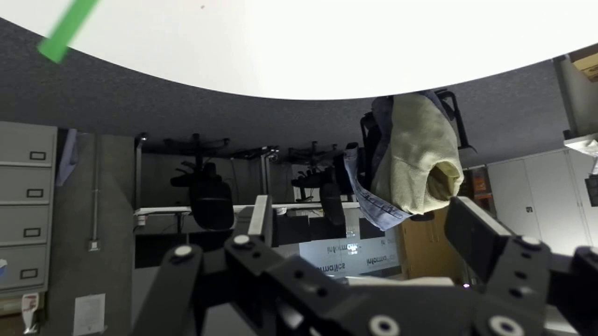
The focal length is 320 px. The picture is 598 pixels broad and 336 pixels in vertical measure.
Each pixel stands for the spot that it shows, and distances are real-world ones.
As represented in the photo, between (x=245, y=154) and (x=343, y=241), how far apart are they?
228.7 cm

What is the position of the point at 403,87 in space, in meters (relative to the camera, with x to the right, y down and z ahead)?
(0.251, -0.184, 0.731)

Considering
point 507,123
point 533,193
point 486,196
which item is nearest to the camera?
point 507,123

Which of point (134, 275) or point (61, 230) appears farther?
point (134, 275)

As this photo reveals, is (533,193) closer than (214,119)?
No

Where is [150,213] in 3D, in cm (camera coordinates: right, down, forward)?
(-139.7, 45.1, 310.5)

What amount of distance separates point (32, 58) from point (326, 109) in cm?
202.4

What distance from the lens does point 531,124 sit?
3369mm

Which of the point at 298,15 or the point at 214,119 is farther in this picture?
the point at 214,119

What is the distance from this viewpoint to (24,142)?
256.4 centimetres

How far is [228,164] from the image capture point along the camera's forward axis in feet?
13.93

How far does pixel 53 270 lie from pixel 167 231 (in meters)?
1.01

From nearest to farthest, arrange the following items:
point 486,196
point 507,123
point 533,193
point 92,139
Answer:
point 92,139 → point 507,123 → point 533,193 → point 486,196

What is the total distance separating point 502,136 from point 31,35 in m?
4.36

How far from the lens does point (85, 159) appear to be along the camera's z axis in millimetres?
2914

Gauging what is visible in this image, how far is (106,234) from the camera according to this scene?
2.91m

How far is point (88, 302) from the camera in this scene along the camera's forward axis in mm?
2719

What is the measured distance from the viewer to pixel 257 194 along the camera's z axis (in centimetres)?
441.3

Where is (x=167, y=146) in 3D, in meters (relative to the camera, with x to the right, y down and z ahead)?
(-1.366, -0.224, 3.438)

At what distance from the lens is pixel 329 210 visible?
12.590ft

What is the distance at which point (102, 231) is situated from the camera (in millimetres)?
2888

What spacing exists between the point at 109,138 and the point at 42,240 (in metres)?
1.03

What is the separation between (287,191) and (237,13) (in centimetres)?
419.6
